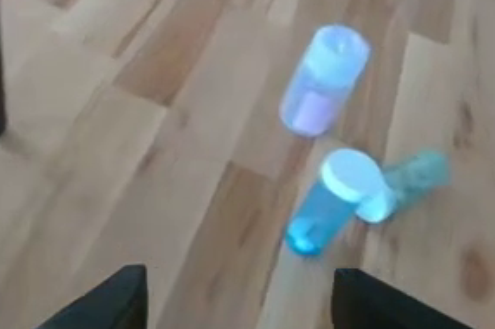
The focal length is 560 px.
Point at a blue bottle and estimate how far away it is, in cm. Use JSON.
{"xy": [352, 180], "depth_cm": 25.1}
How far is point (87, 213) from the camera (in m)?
0.290
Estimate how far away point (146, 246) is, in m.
0.287
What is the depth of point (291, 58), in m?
0.386
